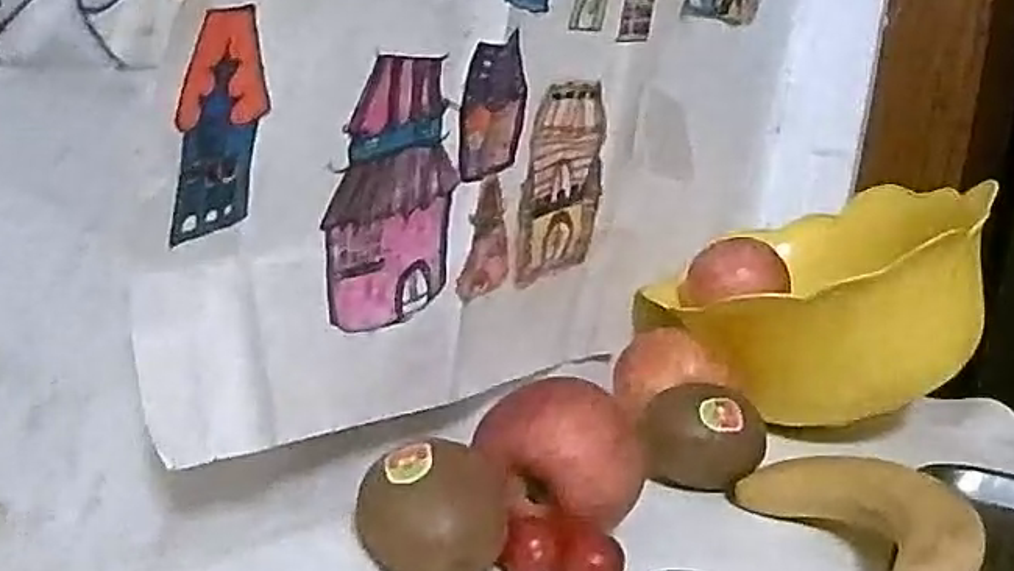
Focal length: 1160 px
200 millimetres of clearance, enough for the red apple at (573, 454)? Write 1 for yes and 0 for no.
1
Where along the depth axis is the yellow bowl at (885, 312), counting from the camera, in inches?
That's 24.2 inches.
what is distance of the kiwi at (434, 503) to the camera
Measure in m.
Depth: 0.421 metres.
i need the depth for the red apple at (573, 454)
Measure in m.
0.459 metres, roughly.
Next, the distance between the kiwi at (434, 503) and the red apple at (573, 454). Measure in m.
About 0.065 metres, straight-line.
